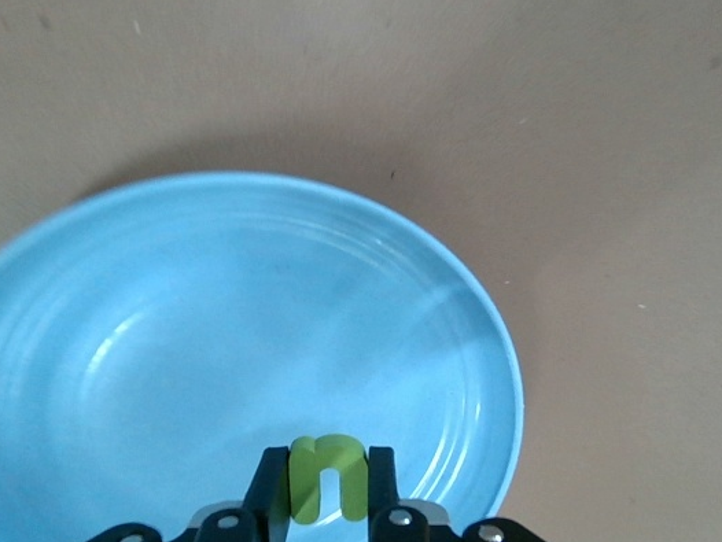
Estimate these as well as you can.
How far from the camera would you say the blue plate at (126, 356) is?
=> 177 mm
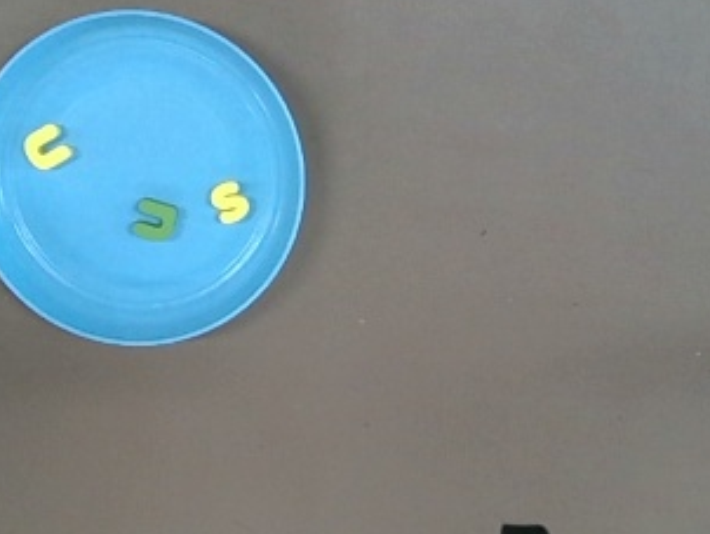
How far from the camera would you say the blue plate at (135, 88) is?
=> 528 mm
